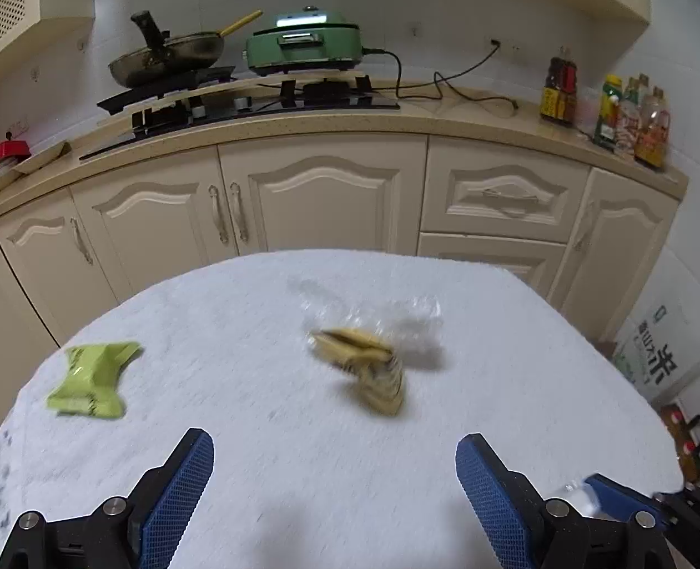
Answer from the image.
Q1. Looking at this photo, what's the depth of the lime-green packet near column 94, row 379? Use a full sentence.
A1. The lime-green packet near column 94, row 379 lies at roughly 193 millimetres from the camera.

Q2. Of the green cooker near column 305, row 40 and the worktop near column 249, row 315, which lies nearer to the camera? Use a full sentence.
A2. Weighing the green cooker near column 305, row 40 against the worktop near column 249, row 315 for camera distance, the nearer is the worktop.

Q3. How far back from the lens is pixel column 419, row 432? Use a full sentence.
A3. The distance from the camera to pixel column 419, row 432 is 186 millimetres.

Q4. Determine whether pixel column 633, row 331 or pixel column 213, row 83 is closer to the camera. Use a full sentence.
A4. Weighing pixel column 633, row 331 against pixel column 213, row 83 for camera distance, the nearer is pixel column 213, row 83.

